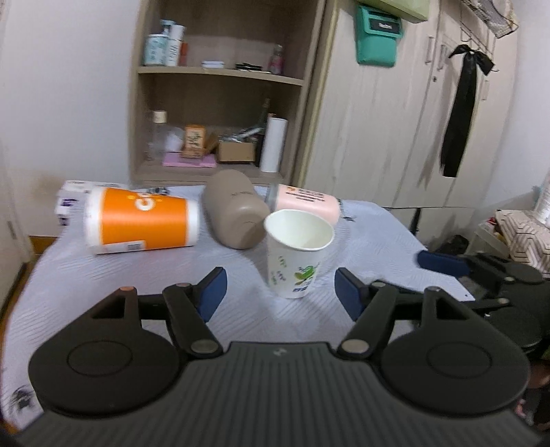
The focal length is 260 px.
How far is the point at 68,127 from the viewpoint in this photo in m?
0.805

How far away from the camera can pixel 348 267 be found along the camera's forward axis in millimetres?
344

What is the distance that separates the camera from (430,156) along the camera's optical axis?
850mm

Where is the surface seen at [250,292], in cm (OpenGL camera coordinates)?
(-3.1, -9.0, -27.4)

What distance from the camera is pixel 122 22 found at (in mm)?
669

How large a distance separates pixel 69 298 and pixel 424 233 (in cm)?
129.4

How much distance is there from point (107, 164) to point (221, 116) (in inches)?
22.55

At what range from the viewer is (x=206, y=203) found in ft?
1.196

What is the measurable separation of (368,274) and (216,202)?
0.752ft

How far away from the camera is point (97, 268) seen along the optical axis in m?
0.248

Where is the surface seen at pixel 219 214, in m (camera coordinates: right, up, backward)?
(-0.073, -0.003, -0.314)

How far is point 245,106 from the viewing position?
36.61 inches

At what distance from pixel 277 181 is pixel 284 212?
0.533 meters

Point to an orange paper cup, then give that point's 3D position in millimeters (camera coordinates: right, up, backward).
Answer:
[141, 220], at (-157, -10, -264)

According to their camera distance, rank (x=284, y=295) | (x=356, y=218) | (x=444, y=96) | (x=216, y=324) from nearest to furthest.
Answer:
(x=216, y=324), (x=284, y=295), (x=356, y=218), (x=444, y=96)

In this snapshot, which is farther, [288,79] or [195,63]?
[195,63]

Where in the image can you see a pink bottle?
(304, 203)

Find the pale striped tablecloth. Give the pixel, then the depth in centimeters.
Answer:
(241,309), 24.9 centimeters

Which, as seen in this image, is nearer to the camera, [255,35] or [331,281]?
[331,281]

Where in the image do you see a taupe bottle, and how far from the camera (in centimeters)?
[235,208], 30.9 centimeters

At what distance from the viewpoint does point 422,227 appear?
1.066 metres
